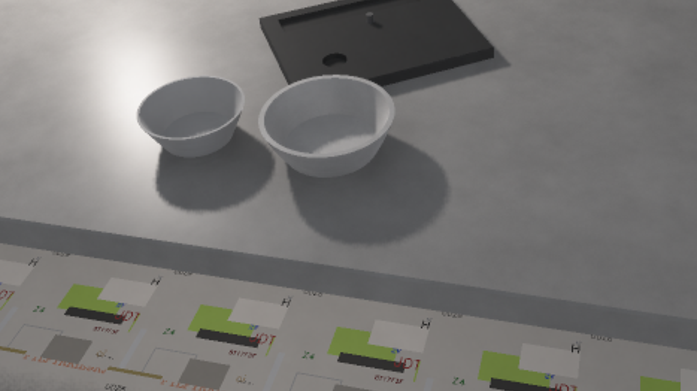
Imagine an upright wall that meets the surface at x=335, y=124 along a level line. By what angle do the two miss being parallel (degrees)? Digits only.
90
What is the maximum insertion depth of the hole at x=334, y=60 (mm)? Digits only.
6
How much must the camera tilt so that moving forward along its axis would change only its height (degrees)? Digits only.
48
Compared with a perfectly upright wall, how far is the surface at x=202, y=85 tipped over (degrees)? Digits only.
25
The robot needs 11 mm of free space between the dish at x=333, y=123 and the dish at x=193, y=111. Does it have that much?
yes
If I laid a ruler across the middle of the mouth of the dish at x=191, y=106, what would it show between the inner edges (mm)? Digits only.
82
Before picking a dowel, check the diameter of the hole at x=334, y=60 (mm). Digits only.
23
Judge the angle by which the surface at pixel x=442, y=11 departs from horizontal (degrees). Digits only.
0
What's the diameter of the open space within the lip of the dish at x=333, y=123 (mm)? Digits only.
98
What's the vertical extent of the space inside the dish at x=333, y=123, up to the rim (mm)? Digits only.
28
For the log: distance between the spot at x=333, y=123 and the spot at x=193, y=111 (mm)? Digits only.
124
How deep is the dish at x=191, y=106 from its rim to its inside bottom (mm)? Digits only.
27
